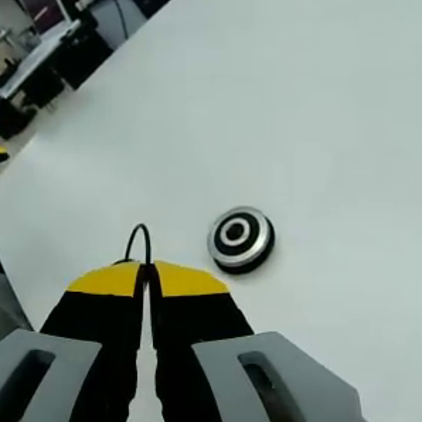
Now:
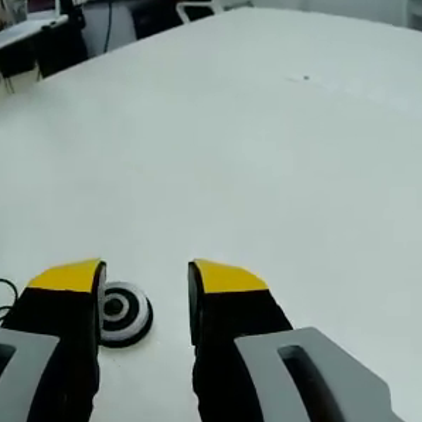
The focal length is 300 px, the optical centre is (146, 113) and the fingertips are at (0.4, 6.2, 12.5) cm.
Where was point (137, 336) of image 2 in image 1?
[260, 258]
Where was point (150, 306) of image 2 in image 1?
[271, 226]
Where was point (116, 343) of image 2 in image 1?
[241, 268]
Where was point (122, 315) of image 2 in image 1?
[243, 238]
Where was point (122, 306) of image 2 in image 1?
[243, 230]
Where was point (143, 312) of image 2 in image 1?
[264, 233]
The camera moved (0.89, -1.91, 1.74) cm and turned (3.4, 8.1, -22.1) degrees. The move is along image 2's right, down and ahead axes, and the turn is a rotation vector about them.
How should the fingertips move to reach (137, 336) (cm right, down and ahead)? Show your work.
Match in image 1: (260, 258)
Lens distortion: too large to triangulate
Depth ≈ 13.8 cm
Right of the camera ≈ -0.5 cm
Down from the camera ≈ 12.9 cm
From the fingertips = (right, down, depth) - fingertips = (-0.5, 12.9, 13.8) - (0.4, 6.2, 12.5) = (-0.9, 6.7, 1.3) cm
Is that point where the fingertips would close? no
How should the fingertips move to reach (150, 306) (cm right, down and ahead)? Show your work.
Match in image 1: (271, 226)
Lens distortion: too large to triangulate
Depth ≈ 15.8 cm
Right of the camera ≈ 0.2 cm
Down from the camera ≈ 12.0 cm
From the fingertips = (right, down, depth) - fingertips = (0.2, 12.0, 15.8) - (0.4, 6.2, 12.5) = (-0.2, 5.8, 3.3) cm
Is that point where the fingertips would close? no
